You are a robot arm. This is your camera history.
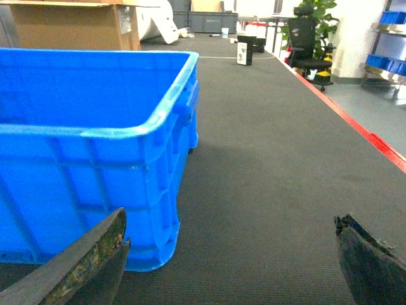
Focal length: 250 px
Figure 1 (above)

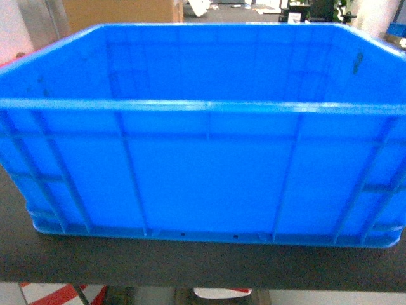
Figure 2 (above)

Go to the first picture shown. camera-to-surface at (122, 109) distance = 502 mm.
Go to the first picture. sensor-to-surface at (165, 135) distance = 226 mm.
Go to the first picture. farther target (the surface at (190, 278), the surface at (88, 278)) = The surface at (190, 278).
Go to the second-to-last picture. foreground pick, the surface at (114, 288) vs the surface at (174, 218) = The surface at (114, 288).
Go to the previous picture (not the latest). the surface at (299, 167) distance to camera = 455 mm.
